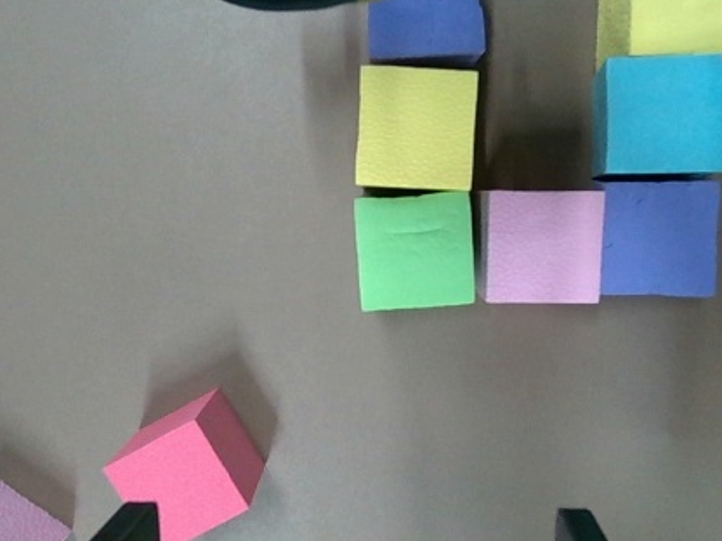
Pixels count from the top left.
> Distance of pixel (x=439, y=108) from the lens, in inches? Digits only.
13.3
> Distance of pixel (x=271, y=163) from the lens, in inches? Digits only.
16.1
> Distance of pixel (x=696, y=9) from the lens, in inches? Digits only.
13.1
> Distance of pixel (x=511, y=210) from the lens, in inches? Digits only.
13.5
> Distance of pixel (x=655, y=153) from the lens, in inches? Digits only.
13.3
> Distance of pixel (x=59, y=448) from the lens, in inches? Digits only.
17.2
